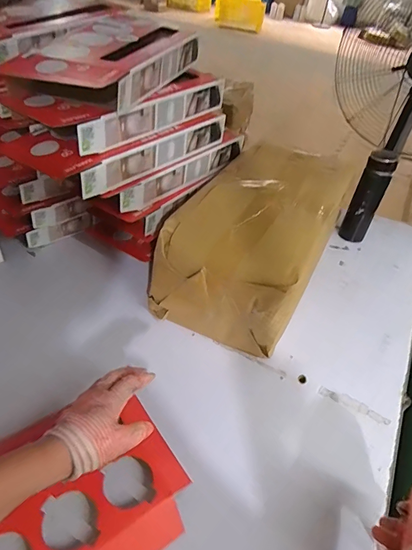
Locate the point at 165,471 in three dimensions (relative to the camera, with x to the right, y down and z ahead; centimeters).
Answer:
(-5.5, 26.6, 51.2)

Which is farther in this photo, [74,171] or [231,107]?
[231,107]

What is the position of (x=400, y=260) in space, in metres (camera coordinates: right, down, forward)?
(0.493, -0.036, 0.958)

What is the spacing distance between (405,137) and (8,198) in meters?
2.033

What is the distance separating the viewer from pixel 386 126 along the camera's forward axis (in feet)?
5.439

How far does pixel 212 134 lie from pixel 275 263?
342 millimetres

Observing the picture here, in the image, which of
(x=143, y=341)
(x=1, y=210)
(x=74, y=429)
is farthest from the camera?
(x=1, y=210)

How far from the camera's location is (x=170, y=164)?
28.00 inches

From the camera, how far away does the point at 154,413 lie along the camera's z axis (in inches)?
22.77

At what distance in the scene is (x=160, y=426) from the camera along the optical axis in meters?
0.565

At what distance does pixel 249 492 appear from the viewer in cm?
52.5

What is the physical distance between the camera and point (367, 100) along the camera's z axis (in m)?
1.588

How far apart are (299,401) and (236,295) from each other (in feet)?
0.713

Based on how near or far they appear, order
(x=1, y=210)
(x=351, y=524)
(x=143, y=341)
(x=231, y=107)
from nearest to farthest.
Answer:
(x=351, y=524) < (x=143, y=341) < (x=1, y=210) < (x=231, y=107)

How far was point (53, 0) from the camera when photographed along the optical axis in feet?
2.882

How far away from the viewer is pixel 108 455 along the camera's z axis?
0.417 m

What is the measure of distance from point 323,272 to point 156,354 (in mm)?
458

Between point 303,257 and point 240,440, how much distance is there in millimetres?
300

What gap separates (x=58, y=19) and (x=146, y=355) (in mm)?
666

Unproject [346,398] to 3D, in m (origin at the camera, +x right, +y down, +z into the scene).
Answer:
(0.243, 0.213, 0.652)

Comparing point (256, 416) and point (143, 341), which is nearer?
point (256, 416)

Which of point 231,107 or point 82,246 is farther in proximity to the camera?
point 231,107

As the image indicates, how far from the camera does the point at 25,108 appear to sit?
1.921 feet
